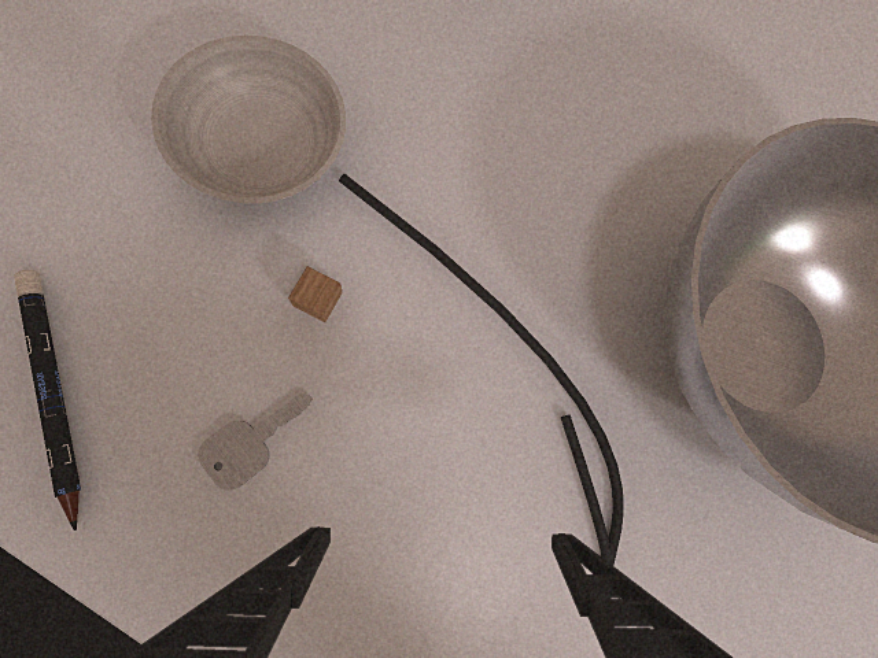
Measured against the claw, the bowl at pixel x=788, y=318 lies right.
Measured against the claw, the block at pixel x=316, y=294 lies left.
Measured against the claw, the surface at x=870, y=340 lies right.
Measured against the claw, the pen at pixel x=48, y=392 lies left.
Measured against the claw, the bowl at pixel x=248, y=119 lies left.
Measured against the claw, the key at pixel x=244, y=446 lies left.
